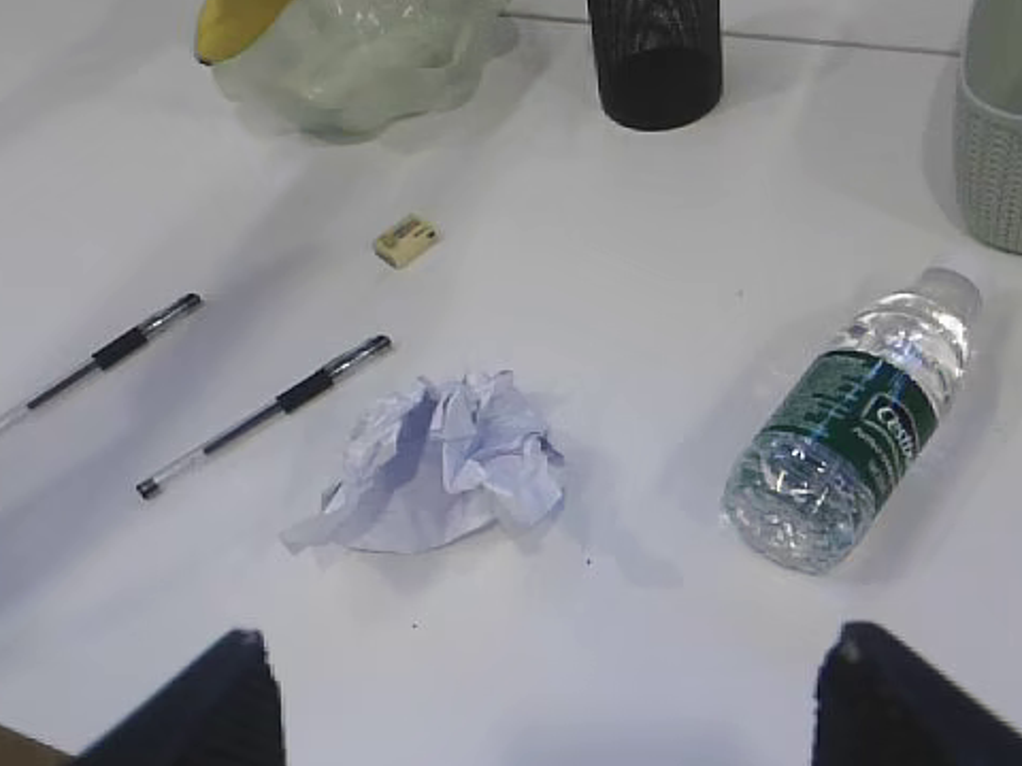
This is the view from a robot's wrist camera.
In reality, the bottle at (818, 471) is 5.8 centimeters wide.
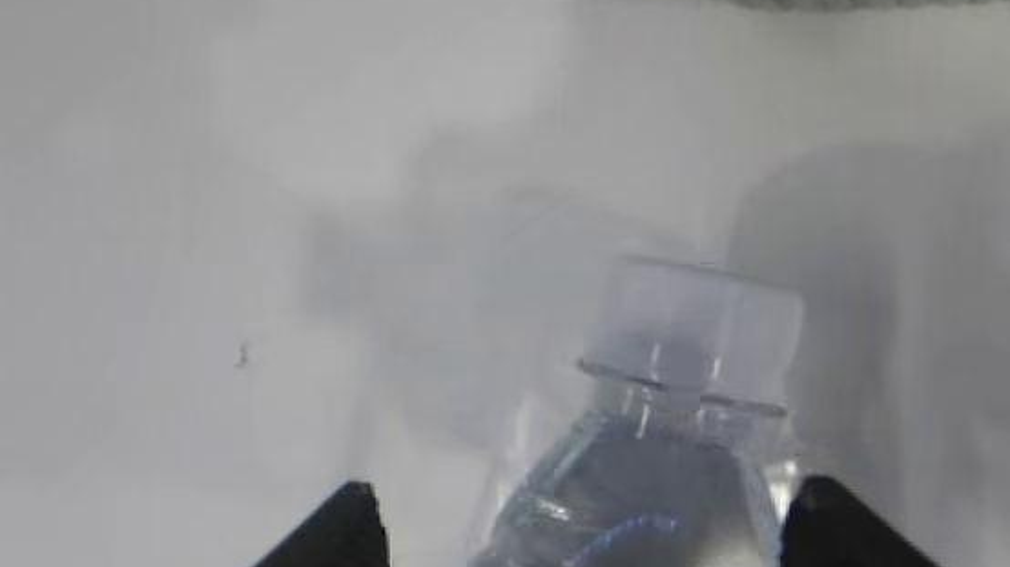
In reality, the white cap at (702, 332) is 2.3 centimeters wide.
